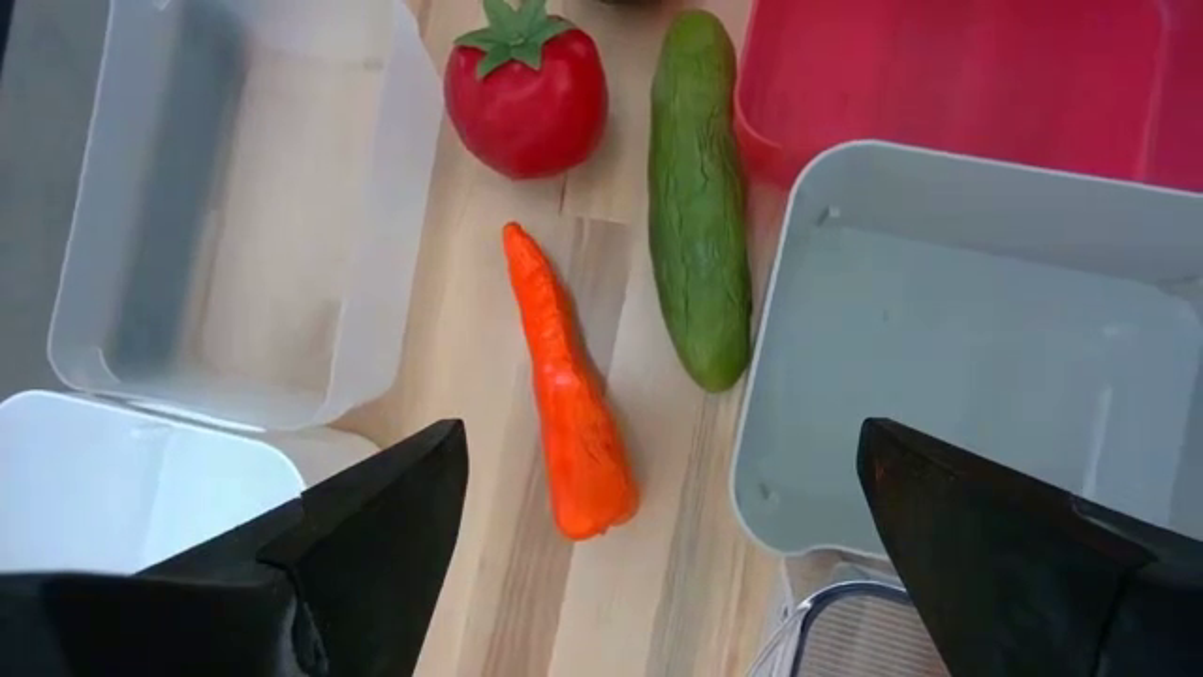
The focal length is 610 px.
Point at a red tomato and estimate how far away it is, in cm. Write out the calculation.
Position in the image: (523, 111)
Opposite edges: (452, 118), (606, 95)
Size in pixels = sqrt((606 - 452)^2 + (118 - 95)^2) = 156 px
True size: about 6.4 cm
Distance = focal length * true size / size in pixels = 610 * 6.4 / 156 = 25.0 cm
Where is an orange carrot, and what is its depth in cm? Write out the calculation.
Position in the image: (594, 491)
Opposite edges: (546, 258), (601, 531)
Size in pixels = sqrt((601 - 546)^2 + (531 - 258)^2) = 278 px
True size: about 12.2 cm
Distance = focal length * true size / size in pixels = 610 * 12.2 / 278 = 26.8 cm
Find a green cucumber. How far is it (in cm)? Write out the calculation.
Position in the image: (696, 181)
Opposite edges: (651, 204), (743, 198)
Size in pixels = sqrt((743 - 651)^2 + (204 - 198)^2) = 92 px
True size: about 3.8 cm
Distance = focal length * true size / size in pixels = 610 * 3.8 / 92 = 25.2 cm
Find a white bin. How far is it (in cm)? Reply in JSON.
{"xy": [232, 307], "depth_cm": 31.1}
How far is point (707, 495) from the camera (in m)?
0.278
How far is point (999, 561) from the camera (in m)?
0.074
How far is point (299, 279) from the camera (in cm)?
30.7
